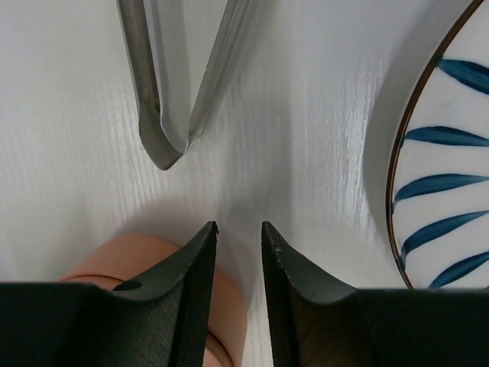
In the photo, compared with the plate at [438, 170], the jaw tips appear lower.
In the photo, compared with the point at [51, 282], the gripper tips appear higher.
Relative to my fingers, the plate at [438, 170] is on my right.
